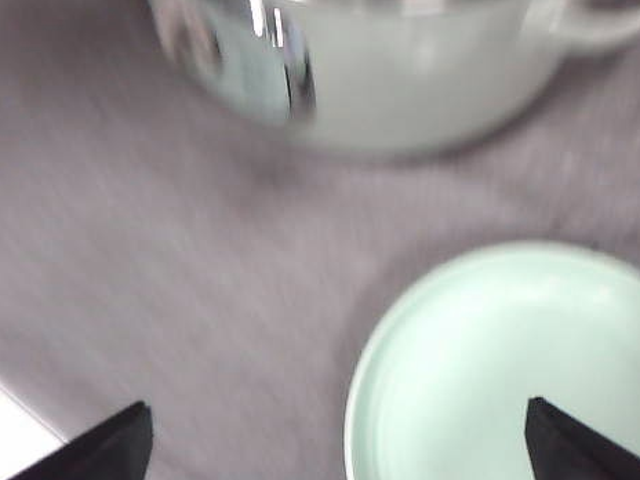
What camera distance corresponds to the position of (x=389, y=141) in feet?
1.087

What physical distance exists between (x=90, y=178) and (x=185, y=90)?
7.9 cm

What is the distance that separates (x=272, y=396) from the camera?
0.330 meters

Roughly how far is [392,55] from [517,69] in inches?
2.75

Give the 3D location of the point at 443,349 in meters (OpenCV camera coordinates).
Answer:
(0.065, 0.058, 0.325)

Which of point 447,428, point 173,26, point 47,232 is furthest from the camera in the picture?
point 47,232

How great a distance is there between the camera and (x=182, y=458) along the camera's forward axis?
322mm

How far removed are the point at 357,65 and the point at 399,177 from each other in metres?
0.107

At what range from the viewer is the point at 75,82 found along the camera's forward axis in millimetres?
401

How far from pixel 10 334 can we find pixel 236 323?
0.124 metres

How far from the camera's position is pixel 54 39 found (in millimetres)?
413

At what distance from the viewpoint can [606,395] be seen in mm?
317

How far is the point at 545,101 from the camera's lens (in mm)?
387

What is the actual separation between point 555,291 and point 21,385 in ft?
0.955

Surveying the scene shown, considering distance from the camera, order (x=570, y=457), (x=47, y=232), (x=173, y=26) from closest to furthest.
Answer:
1. (x=570, y=457)
2. (x=173, y=26)
3. (x=47, y=232)

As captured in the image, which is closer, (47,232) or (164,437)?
(164,437)

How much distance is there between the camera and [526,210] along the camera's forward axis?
0.362m

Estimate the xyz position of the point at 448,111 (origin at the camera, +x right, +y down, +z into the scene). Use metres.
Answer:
(0.064, -0.064, 0.312)

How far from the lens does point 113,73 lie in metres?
0.402

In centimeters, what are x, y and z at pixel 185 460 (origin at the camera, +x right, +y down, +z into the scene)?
(-7.0, 11.4, 32.2)

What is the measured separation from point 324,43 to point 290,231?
0.407ft

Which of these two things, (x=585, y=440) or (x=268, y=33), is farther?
(x=268, y=33)

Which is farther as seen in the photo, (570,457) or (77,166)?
(77,166)
